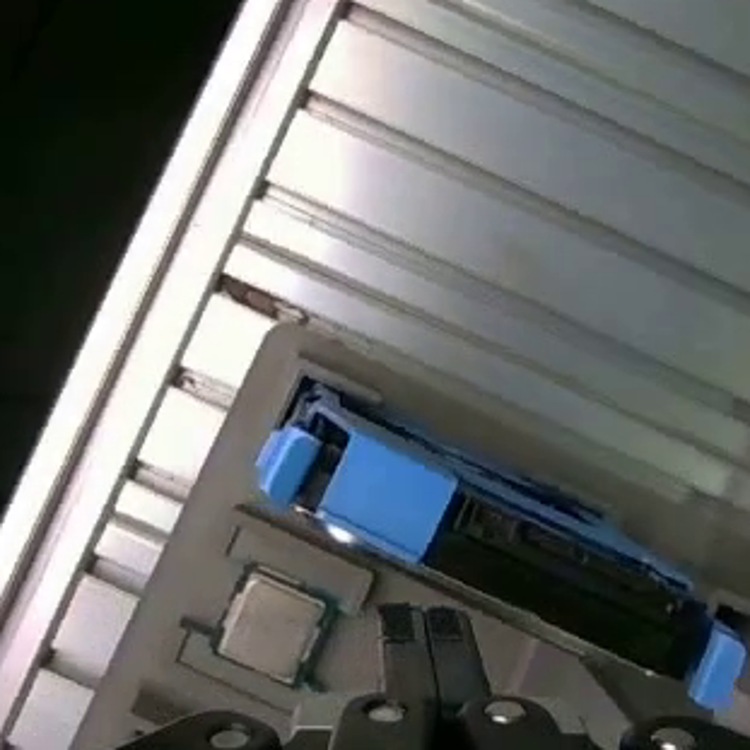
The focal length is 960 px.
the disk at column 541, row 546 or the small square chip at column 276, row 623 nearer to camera the disk
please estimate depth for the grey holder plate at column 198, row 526 0.36 m
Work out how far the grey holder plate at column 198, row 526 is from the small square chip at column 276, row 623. 0.05 m
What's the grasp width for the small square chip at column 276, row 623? 0.03 m
